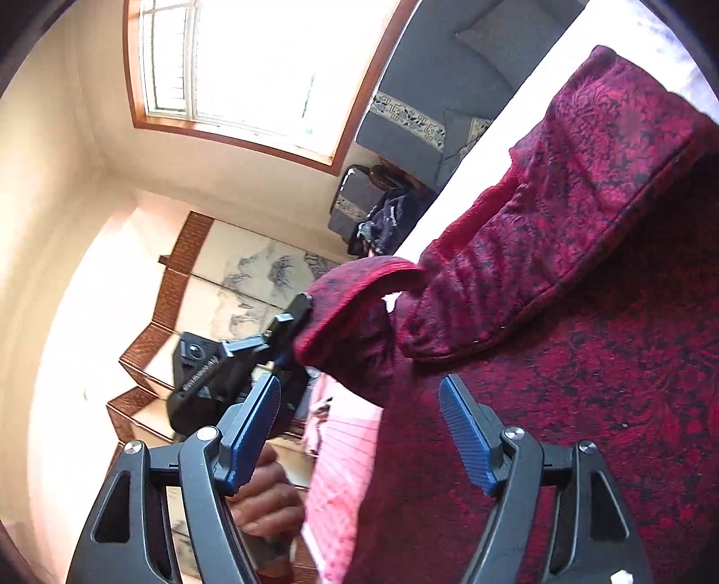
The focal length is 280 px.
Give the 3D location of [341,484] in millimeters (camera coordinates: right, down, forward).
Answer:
(-32, 318, 425)

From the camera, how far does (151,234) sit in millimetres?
1841

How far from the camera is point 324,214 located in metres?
1.885

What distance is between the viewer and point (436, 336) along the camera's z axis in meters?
0.268

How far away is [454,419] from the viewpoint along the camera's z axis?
9.5cm

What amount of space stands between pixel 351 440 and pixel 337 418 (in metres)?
0.149

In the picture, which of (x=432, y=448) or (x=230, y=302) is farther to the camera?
(x=230, y=302)

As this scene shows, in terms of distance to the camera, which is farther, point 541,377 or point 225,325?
point 225,325

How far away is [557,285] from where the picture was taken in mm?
136

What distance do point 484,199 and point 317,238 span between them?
1898 mm

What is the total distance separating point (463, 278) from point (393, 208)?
0.891 metres

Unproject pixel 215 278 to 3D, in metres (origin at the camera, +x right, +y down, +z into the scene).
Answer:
(-1.095, -0.211, 1.919)

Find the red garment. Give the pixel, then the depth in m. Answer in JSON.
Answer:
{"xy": [584, 315], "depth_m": 0.122}

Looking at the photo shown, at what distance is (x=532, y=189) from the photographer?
17.5 cm

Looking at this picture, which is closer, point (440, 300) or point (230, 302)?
point (440, 300)

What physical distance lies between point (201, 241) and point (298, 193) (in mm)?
888

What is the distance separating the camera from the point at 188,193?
186.6 cm

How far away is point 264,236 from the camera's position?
2.035 meters
